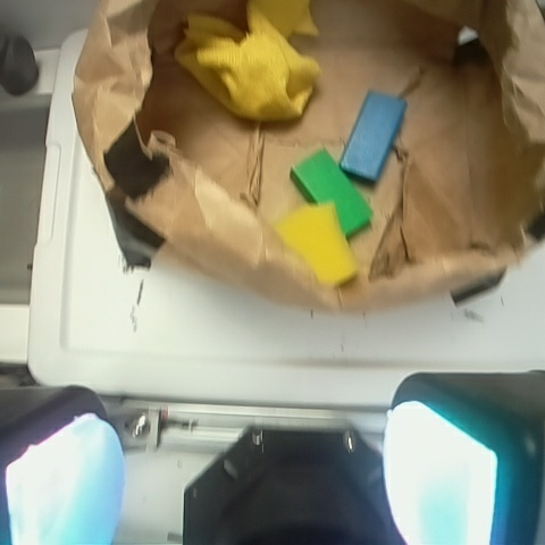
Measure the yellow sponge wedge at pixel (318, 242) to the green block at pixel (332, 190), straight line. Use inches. Approximately 1.8 inches.
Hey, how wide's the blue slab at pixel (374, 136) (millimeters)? I'd put it at 30 millimeters.
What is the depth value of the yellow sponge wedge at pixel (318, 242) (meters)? Roughly 0.242 meters.
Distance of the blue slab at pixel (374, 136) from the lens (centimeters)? 26.2 centimeters, roughly.
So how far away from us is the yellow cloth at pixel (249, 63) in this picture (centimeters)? Its depth is about 24.1 centimeters.
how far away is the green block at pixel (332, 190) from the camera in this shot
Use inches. That's 10.3 inches.
